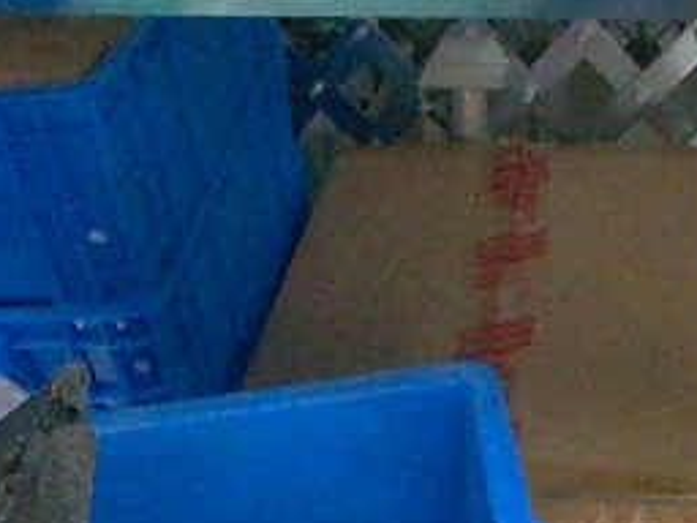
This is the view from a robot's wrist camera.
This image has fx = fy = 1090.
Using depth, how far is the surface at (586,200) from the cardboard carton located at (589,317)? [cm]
My estimate is 15.9 cm.
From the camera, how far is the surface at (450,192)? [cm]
Estimated at 102.3 cm.
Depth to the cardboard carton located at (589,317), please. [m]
That's 0.869 m.
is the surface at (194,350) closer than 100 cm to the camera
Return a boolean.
true
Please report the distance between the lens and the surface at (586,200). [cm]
Approximately 98.9 cm.
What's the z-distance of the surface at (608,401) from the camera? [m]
The camera is 0.791 m from the surface at (608,401).
